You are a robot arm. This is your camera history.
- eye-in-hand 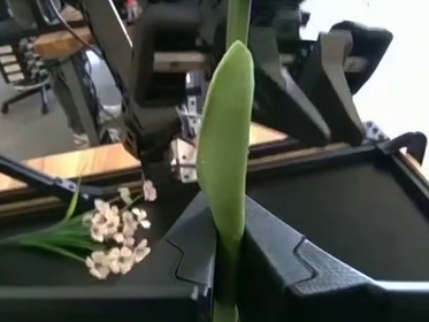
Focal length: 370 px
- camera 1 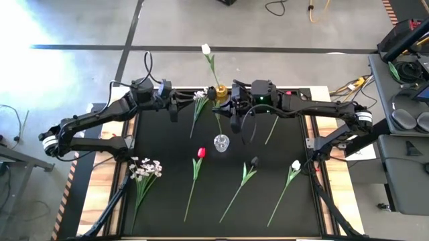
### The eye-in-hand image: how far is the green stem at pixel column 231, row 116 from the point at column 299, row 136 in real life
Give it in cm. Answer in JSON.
{"result_cm": 14}

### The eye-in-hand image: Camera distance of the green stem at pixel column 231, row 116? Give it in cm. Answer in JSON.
{"result_cm": 8}

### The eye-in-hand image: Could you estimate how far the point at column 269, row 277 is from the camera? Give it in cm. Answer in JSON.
{"result_cm": 7}

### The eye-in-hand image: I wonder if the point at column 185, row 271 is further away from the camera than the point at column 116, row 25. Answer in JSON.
{"result": false}

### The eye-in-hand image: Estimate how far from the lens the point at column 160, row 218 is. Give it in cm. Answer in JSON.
{"result_cm": 58}

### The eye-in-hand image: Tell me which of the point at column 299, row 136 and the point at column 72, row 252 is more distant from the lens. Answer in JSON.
{"result": "point at column 72, row 252"}

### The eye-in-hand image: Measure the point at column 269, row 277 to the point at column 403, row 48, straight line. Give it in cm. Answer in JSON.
{"result_cm": 324}

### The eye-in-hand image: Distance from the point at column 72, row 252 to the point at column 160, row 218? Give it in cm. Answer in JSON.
{"result_cm": 14}

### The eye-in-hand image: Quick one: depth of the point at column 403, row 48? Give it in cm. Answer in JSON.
{"result_cm": 286}

